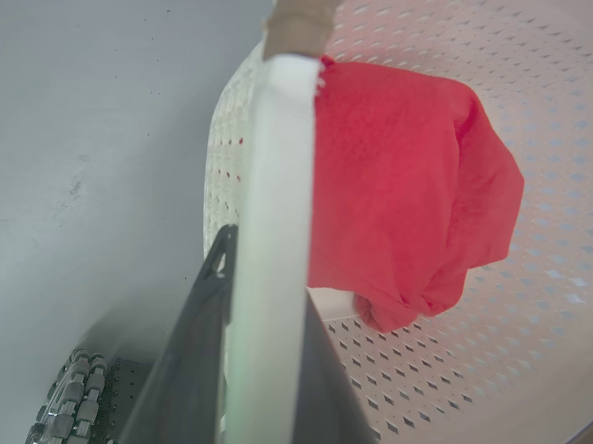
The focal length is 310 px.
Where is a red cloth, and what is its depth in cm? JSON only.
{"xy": [419, 178], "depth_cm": 19.0}
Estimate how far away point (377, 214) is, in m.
0.19
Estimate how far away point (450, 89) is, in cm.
19.6
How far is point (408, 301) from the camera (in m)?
0.22
